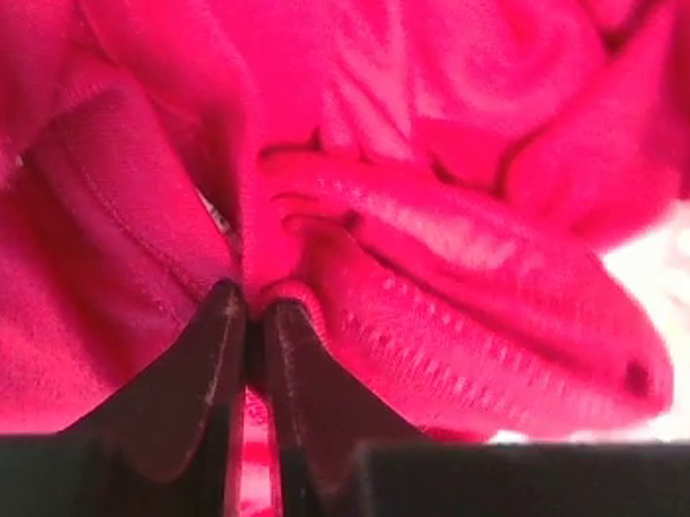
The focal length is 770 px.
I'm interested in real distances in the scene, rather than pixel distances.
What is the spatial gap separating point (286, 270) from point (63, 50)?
5.2 cm

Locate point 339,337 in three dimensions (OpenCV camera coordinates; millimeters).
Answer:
(-1, 14, 136)

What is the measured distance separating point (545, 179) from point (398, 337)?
4.2 cm

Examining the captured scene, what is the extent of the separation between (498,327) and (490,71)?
0.046m

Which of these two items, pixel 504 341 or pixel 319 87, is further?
pixel 504 341

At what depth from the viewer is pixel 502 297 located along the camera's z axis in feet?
0.471

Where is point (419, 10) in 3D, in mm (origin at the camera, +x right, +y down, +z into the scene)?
(12, -41, 129)

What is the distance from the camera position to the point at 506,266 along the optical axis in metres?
0.141

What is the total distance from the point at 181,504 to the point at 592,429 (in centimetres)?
10.7

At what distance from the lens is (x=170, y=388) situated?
9.4cm

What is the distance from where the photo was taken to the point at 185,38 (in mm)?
110

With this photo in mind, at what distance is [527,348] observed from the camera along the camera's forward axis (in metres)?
0.148

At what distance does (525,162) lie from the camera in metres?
0.149

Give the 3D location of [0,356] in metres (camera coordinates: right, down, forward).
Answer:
(-0.058, 0.017, 0.125)

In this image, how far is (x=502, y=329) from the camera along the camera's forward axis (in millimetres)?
146

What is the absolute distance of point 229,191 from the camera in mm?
125

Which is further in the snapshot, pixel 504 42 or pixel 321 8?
pixel 504 42

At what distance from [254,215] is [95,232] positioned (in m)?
0.026

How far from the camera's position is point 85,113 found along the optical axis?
11.0 centimetres

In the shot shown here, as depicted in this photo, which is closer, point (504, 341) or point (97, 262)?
point (97, 262)

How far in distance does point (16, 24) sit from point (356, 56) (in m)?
0.056
